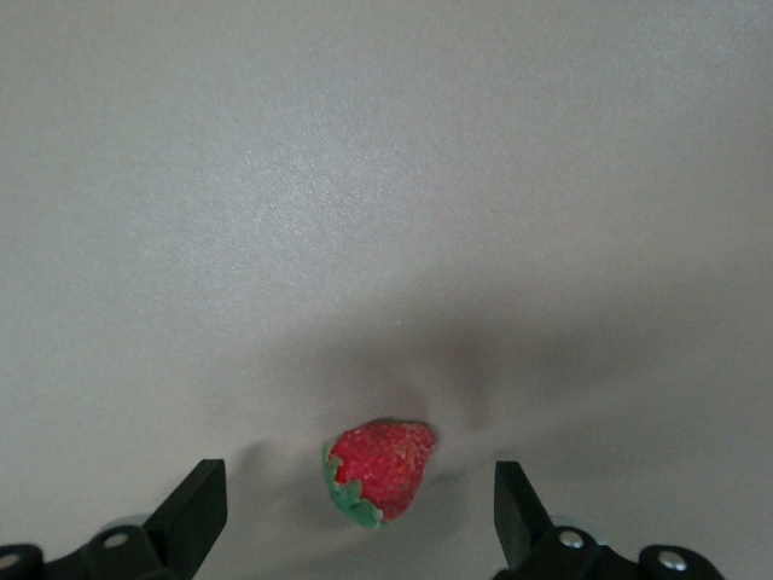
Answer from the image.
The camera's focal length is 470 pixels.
Question: how much do we shift the wrist sideways to center the fingers on the strawberry
Answer: Roughly 0.6 centimeters right.

Question: wrist cam says up or down from the gripper's centerline for the strawberry?
Answer: Up in the wrist-cam view.

